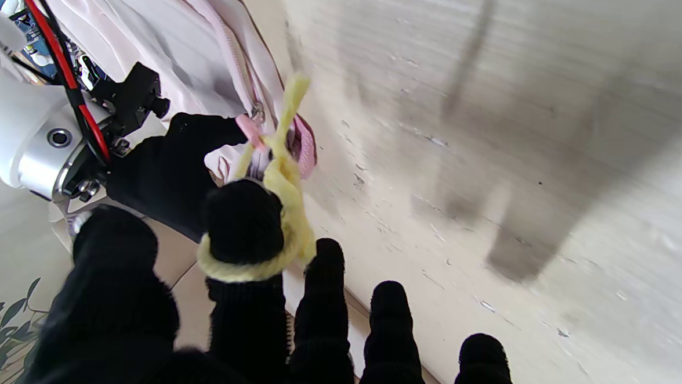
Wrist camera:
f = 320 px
[request] At what distance from the camera does point (496, 101) appear?
[reply] 10.9cm
[request] i need the depth for point (568, 168)
[reply] 10.4cm
[request] Straight-line distance, point (550, 211) to point (221, 23)?
[reply] 20.6cm
[request] depth from camera for point (196, 24)
[reply] 22.5cm
[request] Identify whichever of point (221, 23) and point (550, 211) lies farther from the camera.
[reply] Point (221, 23)
[request] whether point (20, 295) is farther from the viewer than point (6, 211)
(Y/N)
[reply] N
